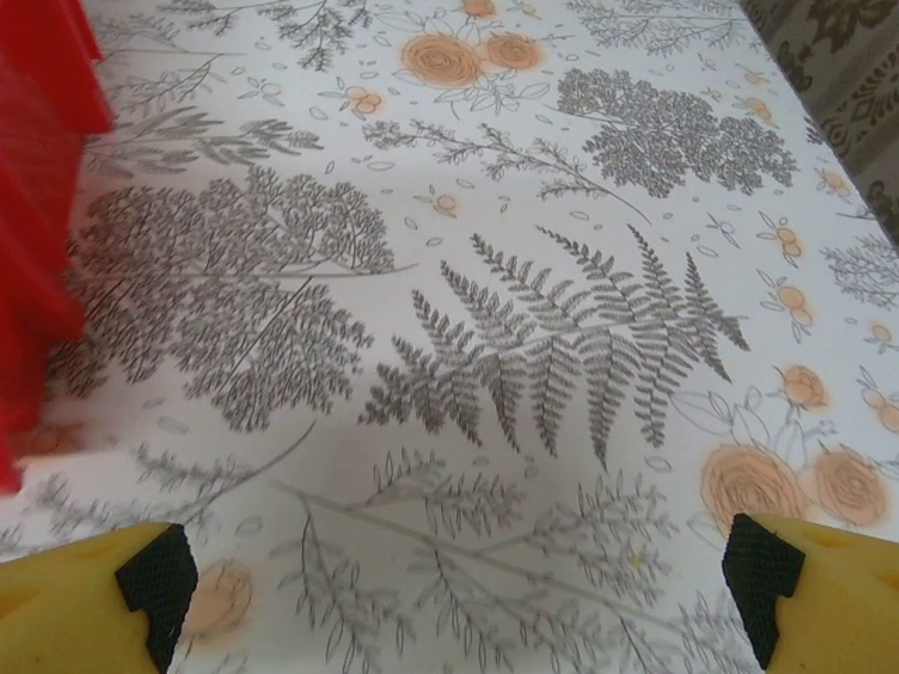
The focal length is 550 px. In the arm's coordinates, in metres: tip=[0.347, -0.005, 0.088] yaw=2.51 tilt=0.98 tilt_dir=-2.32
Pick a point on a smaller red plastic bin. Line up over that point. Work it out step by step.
Smaller red plastic bin: at (51, 94)
Going straight down, the gripper lands at: (412, 592)
Error right in the image ≈ -0.130 m
Error up in the image ≈ 0.147 m
Image right, in the arm's axes = (cos(yaw), sin(yaw)) = (cos(2.51), sin(2.51)) = (-0.807, 0.590)
Image up, in the arm's axes = (-sin(yaw), cos(yaw)) = (-0.590, -0.807)
Move = error right × image right + error up × image up = -0.130 × (-0.807, 0.590) + 0.147 × (-0.590, -0.807) = (0.018, -0.195) m
Target = tip + move = (0.347, -0.005) + (0.018, -0.195) = (0.365, -0.200) m
Distance to move = √(0.018² + (-0.195)²) = 0.196 m
Lined up before moving (within 0.02 m)? 0.196 ≥ 0.02, so no
